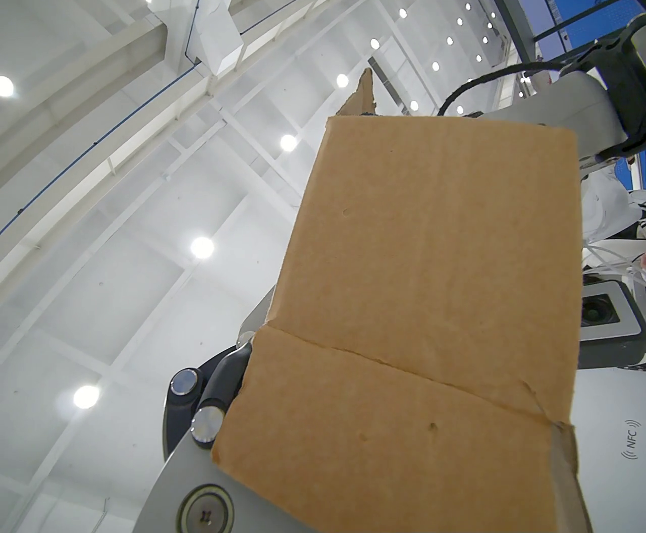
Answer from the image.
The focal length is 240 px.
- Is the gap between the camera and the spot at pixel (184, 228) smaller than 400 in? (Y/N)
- Y
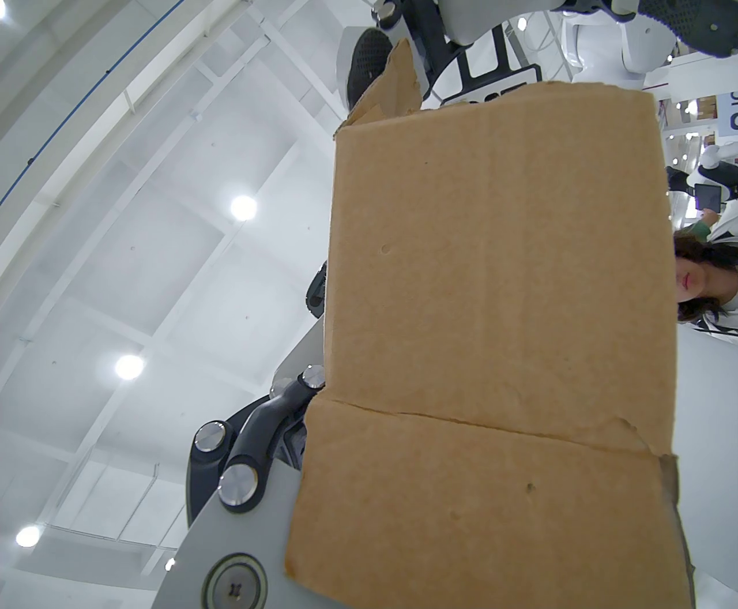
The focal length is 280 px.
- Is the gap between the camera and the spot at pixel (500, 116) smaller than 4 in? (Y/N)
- Y
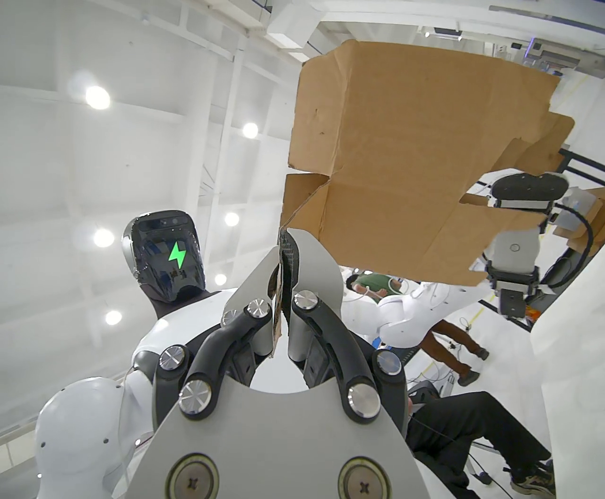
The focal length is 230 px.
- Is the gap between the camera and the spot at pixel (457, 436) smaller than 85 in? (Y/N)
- Y
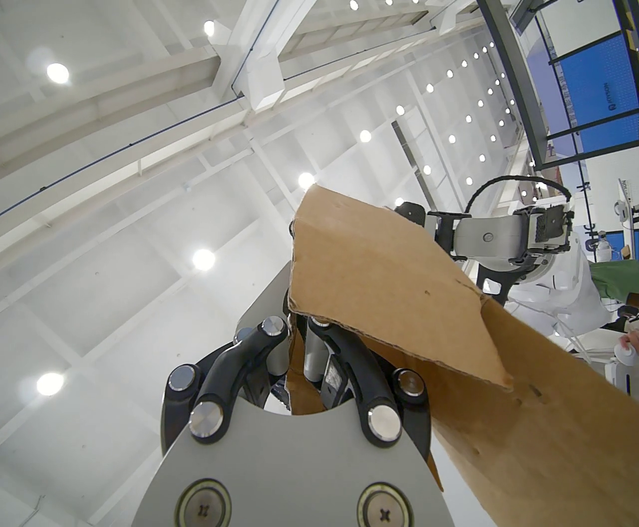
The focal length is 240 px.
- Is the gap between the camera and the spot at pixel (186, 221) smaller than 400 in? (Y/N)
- Y
